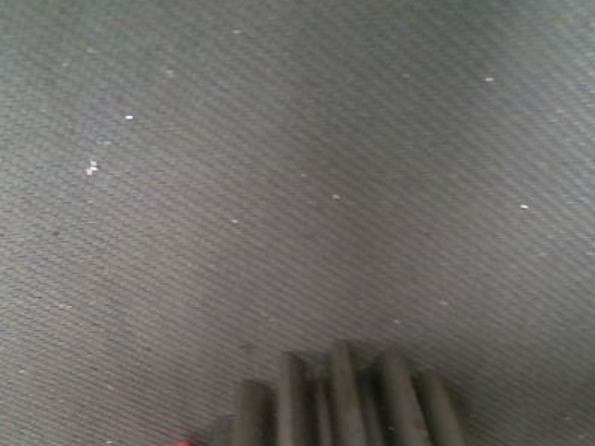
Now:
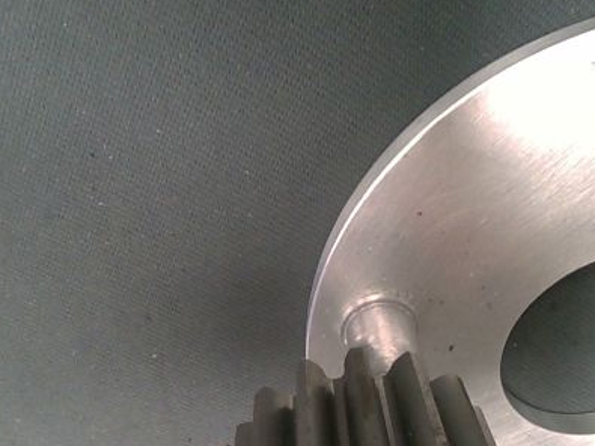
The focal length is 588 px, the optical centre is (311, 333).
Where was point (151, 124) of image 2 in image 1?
out of view
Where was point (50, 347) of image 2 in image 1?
[547, 415]
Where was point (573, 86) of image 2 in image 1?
out of view
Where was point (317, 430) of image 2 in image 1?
on the gripper
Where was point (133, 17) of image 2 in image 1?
out of view
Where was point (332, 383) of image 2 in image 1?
on the gripper
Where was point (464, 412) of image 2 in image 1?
on the gripper
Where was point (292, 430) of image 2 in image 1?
on the gripper
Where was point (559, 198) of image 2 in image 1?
out of view
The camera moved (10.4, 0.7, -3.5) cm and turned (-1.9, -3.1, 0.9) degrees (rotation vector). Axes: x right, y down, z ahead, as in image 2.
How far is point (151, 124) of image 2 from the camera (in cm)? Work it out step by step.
Same point in image 1: out of view, so can't triangulate
Depth ≈ 10.5 cm
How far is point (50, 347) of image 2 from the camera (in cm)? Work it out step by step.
Same point in image 1: (547, 415)
Lens distortion: small
With the camera's turn undone = (547, 415) rotated by (1.9, 3.1, -0.9) degrees = (585, 393)
Disparity in x = 585 - 50 = 535 px
Pixels from centre = 585 - 311 = 274 px
Depth = (focal length × move right - pixels from centre × move ahead) / disparity = (588 × 10.4 - 274 × (-3.5)) / 535 = (6115.2 - (-959)) / 535 = 7074.2 / 535 = 13.2 cm
